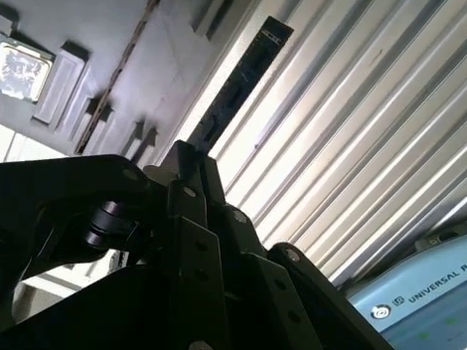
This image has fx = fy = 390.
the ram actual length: 2.1 inches
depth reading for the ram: 5.5 inches
